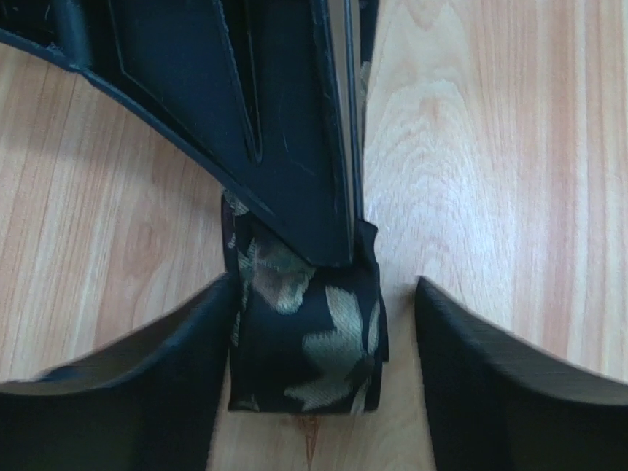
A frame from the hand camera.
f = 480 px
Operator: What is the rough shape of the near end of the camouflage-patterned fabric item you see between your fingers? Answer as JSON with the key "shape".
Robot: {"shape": "square"}
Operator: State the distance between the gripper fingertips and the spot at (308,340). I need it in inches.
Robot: 1.3 in
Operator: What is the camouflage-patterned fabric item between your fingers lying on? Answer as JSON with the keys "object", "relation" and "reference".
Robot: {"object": "camouflage-patterned fabric item", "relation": "on", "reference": "wooden surface"}
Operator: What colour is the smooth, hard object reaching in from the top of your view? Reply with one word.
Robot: Black
